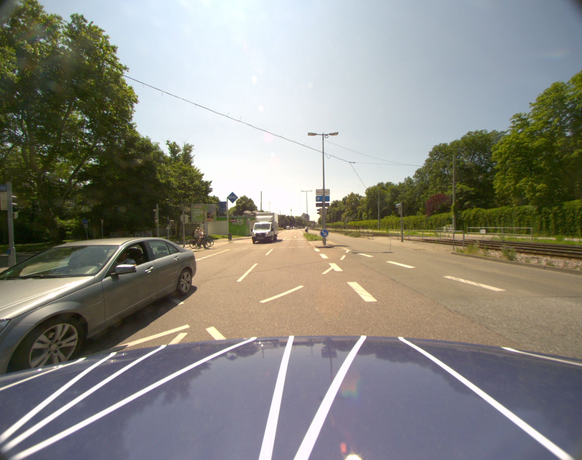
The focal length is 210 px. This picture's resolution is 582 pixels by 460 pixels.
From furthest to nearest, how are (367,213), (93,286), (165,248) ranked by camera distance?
1. (367,213)
2. (165,248)
3. (93,286)

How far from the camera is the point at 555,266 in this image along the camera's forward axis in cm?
724

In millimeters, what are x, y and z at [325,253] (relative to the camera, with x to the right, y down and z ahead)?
(2098, 1388, 12793)

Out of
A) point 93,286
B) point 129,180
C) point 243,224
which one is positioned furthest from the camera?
point 243,224

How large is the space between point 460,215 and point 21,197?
59833 mm

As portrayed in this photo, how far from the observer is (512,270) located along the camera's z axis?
7.43m

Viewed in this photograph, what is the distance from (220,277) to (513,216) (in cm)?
2845

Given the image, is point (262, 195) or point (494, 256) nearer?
point (494, 256)

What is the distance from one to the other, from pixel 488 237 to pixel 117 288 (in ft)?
93.9

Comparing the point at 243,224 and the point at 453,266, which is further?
the point at 243,224

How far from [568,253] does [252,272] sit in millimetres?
16318

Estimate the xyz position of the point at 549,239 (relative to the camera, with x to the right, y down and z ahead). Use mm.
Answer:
(20671, 750, 16920)

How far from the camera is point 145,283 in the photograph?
3.74 m

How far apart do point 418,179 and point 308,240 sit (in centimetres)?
4010

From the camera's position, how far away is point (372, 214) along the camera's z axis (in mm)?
65975

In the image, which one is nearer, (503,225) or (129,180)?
(503,225)

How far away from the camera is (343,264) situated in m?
8.98

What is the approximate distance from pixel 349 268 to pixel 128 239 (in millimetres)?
30479

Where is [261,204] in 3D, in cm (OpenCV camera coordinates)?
(-736, -637, 5378)

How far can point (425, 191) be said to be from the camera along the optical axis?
4642 centimetres

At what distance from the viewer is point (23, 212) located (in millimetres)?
36132

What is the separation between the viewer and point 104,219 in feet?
77.8

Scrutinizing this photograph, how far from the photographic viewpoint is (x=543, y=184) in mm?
18875
